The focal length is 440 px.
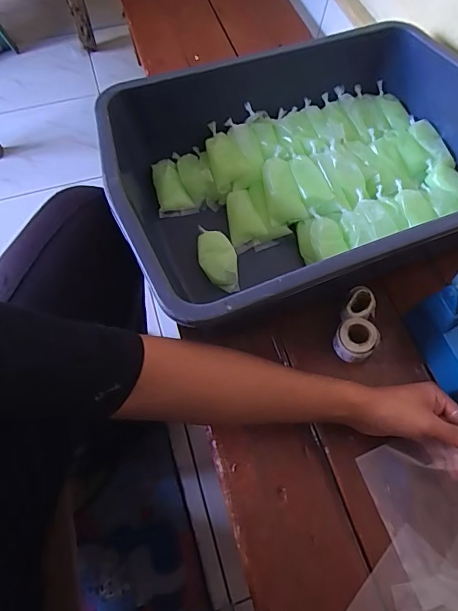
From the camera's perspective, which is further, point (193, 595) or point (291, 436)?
point (193, 595)

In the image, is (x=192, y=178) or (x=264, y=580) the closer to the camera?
(x=264, y=580)

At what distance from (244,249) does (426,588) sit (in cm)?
42.7

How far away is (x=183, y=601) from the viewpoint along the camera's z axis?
0.681m

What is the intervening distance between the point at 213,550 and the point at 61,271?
49.3 cm

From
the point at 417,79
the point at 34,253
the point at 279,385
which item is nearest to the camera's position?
the point at 279,385

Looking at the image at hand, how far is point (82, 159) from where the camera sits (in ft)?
3.555

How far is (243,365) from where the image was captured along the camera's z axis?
423 mm

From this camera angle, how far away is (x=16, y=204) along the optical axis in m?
1.036

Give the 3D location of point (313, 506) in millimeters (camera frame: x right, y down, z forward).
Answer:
(90, 210, 470)

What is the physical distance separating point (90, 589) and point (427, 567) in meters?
0.506

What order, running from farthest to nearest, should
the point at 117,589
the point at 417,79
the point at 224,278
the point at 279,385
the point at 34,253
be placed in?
1. the point at 117,589
2. the point at 417,79
3. the point at 224,278
4. the point at 34,253
5. the point at 279,385

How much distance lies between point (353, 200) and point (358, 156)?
74 mm

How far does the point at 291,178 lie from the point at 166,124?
19.5 centimetres

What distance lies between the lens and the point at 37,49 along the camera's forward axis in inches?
50.29

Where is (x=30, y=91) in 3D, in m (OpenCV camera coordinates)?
(-0.537, -0.586, 1.218)

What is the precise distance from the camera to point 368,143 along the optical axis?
2.075 feet

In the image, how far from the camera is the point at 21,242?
0.496m

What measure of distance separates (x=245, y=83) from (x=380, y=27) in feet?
0.711

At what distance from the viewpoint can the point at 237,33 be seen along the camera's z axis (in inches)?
42.17

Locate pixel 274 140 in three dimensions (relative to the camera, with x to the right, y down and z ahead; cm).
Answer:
(6.7, -24.2, 62.8)

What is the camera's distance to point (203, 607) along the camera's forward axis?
2.230 ft

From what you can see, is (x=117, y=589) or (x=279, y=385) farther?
(x=117, y=589)
